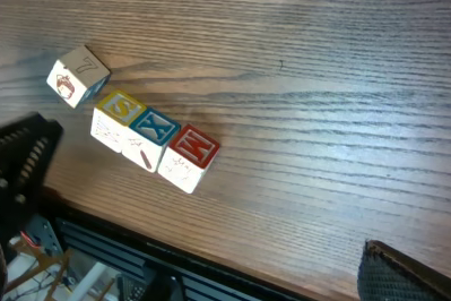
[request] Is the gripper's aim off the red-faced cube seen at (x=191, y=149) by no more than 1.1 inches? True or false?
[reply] False
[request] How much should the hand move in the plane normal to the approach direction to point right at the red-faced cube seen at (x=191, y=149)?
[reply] Right: 0.3 inches, then down: 2.0 inches
